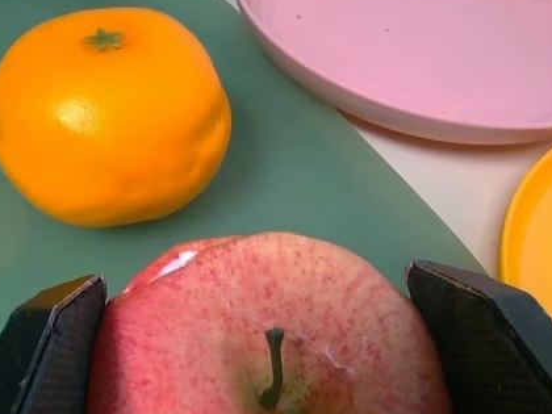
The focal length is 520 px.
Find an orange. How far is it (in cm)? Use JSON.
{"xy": [109, 121], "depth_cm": 14.4}
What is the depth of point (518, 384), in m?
0.065
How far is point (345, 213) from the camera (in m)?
0.198
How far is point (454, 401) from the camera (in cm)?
8.2
